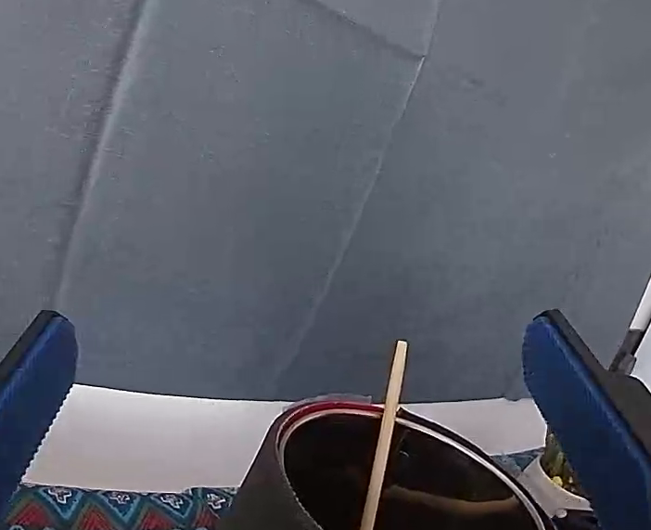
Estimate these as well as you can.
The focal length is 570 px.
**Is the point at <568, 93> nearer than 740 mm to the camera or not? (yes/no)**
yes

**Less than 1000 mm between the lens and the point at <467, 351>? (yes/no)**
yes

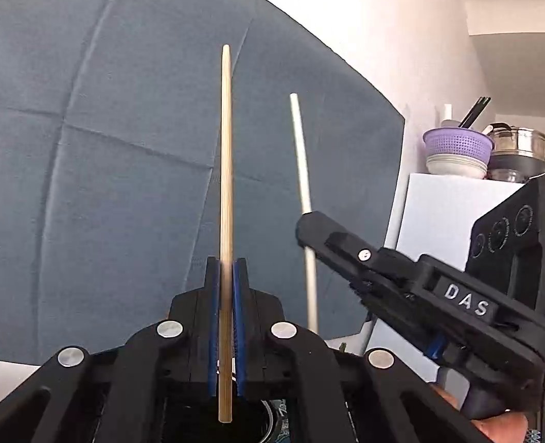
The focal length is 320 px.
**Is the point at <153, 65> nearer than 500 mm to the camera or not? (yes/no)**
yes

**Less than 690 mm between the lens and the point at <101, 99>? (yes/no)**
yes

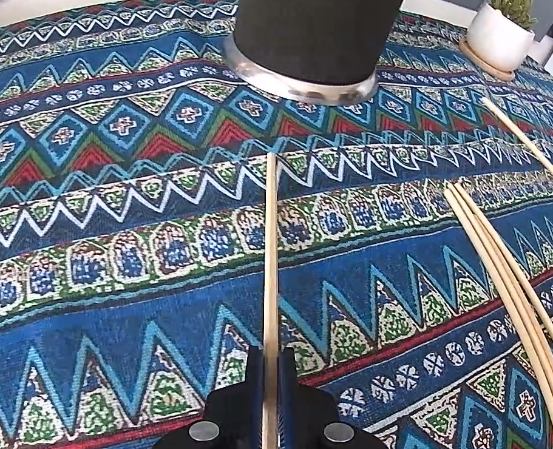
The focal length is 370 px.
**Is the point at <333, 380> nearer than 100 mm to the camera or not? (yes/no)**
no

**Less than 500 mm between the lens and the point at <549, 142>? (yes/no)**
yes

